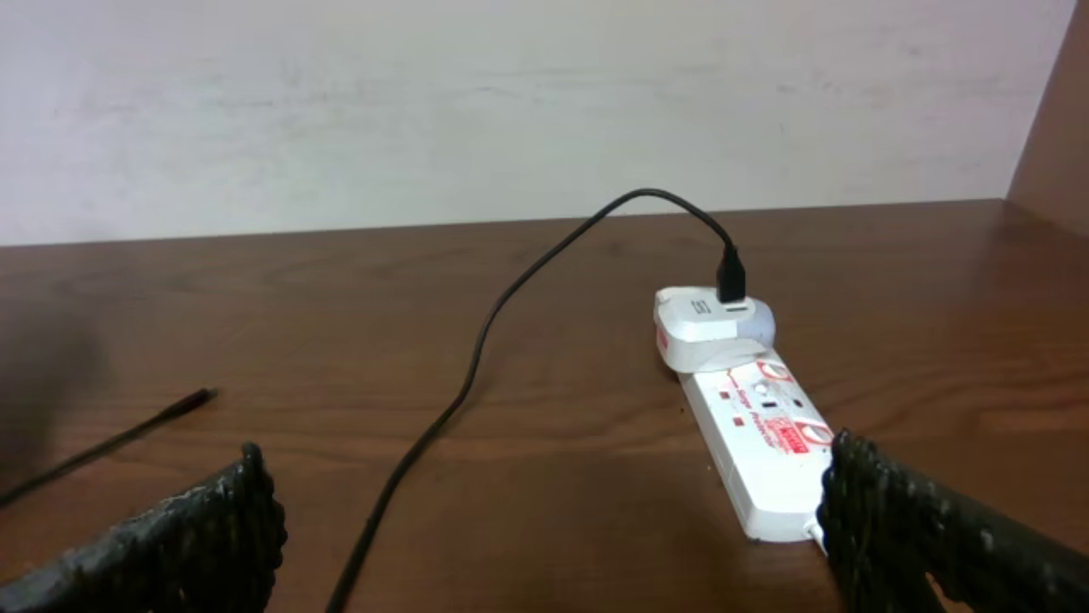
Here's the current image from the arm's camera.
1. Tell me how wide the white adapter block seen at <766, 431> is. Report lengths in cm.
6.5 cm, roughly.
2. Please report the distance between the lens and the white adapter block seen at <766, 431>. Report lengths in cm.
About 29.6 cm from the camera.
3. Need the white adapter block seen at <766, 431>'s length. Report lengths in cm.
About 10.4 cm.
